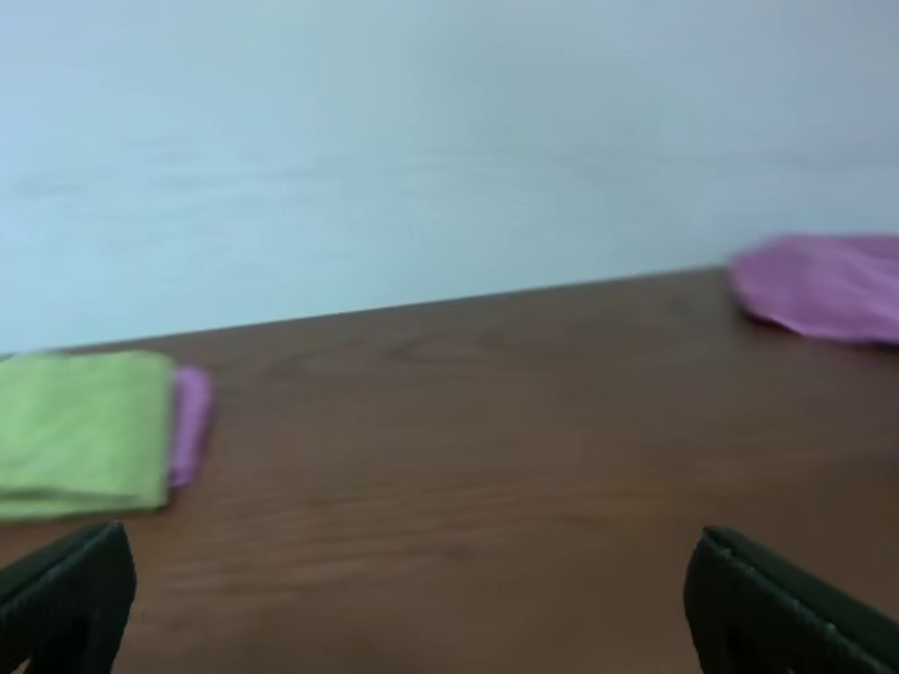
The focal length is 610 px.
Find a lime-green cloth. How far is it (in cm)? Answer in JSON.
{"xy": [30, 440], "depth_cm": 37.0}
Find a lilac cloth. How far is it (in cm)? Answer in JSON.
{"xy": [193, 382], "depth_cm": 49.0}
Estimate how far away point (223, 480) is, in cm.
42.2
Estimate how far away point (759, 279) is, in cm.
69.2
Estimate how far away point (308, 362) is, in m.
0.57
